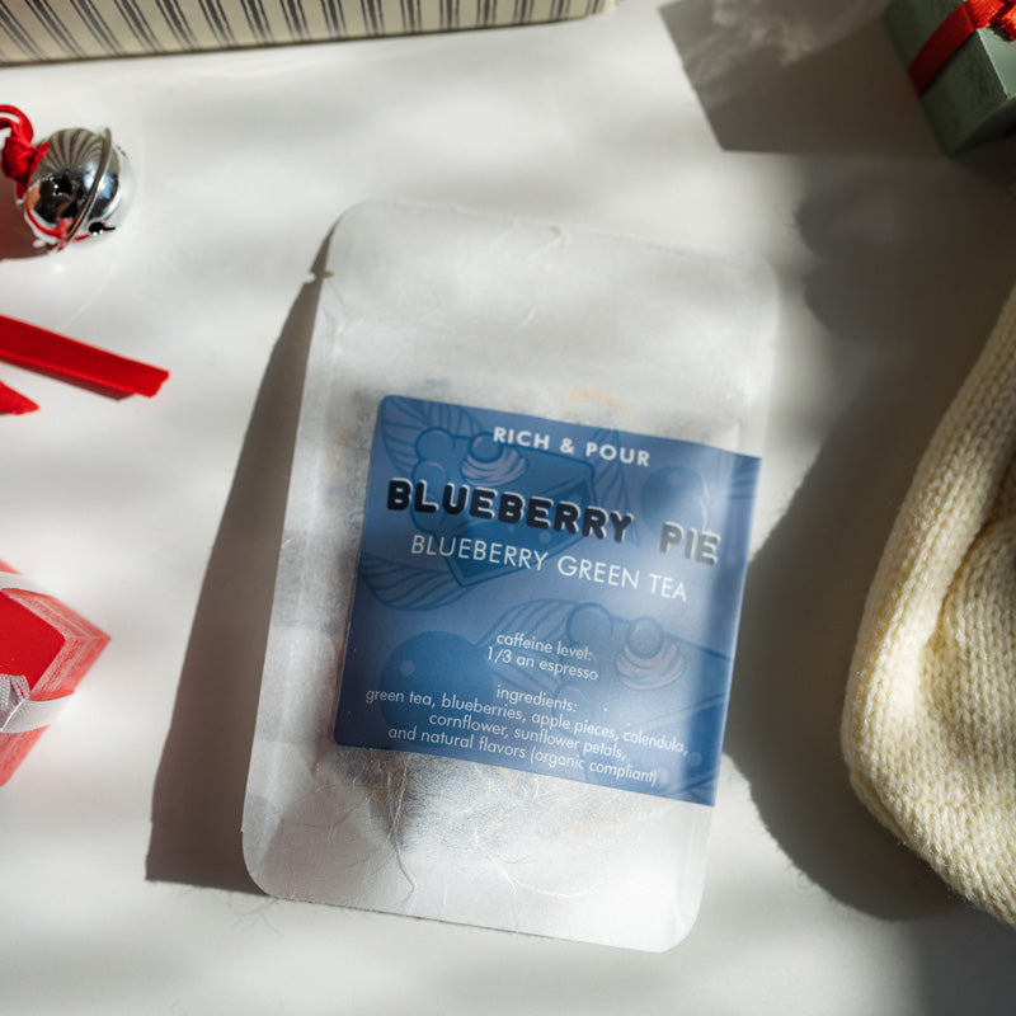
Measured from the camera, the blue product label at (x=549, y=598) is 23.4 cm away.
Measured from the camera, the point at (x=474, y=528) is 23.4 cm away.
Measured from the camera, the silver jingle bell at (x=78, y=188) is 23.0 cm away.
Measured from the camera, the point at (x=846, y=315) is 25.1 cm away.
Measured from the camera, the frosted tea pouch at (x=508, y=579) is 23.3 cm away.
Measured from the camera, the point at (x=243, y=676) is 24.2 cm away.
